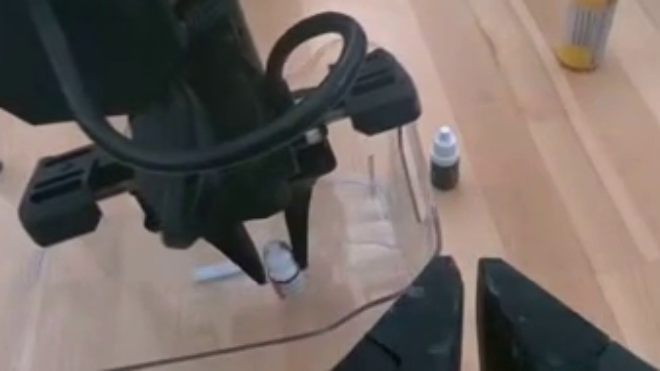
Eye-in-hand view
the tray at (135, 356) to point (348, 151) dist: 19 cm
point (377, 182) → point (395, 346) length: 35 cm
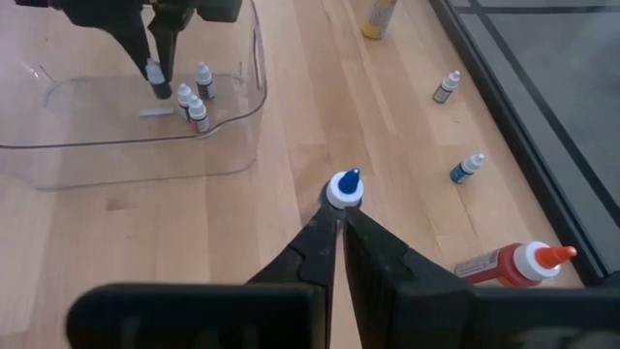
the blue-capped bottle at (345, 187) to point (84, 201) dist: 25 cm
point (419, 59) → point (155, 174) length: 39 cm
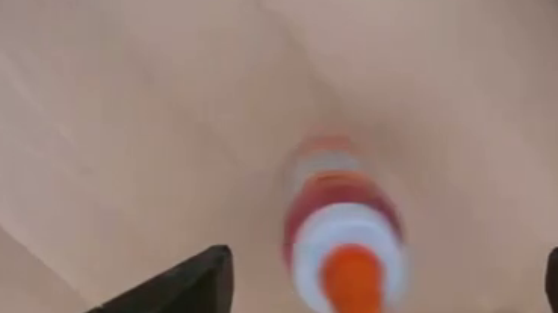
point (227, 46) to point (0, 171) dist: 11 cm
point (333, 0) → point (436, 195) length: 9 cm
